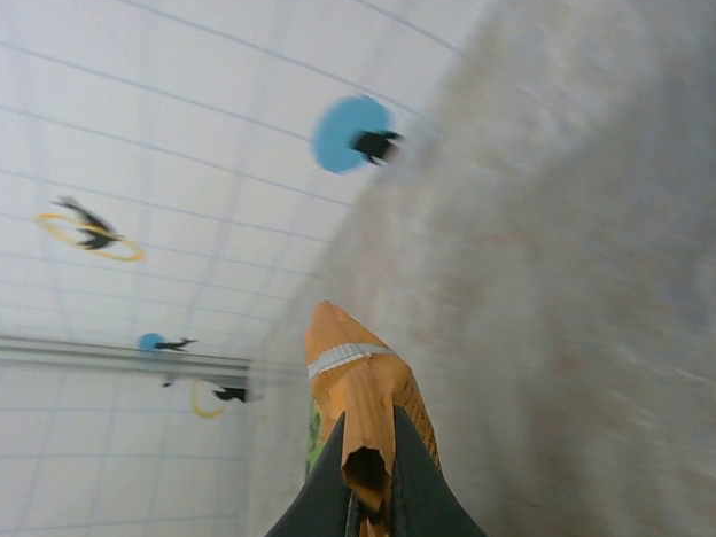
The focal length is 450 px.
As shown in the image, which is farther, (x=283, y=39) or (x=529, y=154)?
(x=283, y=39)

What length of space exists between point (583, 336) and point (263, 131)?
307 millimetres

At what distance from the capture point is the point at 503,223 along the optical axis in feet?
0.740

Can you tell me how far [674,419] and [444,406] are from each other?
0.124 metres

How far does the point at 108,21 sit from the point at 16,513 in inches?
26.45

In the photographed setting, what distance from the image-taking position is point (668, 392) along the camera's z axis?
0.138 m

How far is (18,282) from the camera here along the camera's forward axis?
568 mm

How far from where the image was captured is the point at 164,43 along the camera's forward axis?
0.313 meters

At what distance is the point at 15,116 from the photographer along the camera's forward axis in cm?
35.9

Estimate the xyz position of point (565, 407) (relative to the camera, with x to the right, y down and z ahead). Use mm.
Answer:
(80, 54, 172)

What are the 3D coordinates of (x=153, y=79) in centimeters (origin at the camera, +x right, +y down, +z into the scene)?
(-15.4, -14.2, 33.7)

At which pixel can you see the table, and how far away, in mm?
(567, 280), 182 mm

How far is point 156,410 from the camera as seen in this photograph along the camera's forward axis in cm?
75.6

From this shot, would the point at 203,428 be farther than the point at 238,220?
Yes

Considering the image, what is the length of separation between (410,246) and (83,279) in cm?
46.2

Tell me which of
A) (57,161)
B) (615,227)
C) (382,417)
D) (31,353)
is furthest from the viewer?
(31,353)

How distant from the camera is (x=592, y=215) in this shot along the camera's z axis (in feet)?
0.576

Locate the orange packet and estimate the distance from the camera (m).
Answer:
[358, 378], 0.093 m

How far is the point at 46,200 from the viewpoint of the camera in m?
0.443
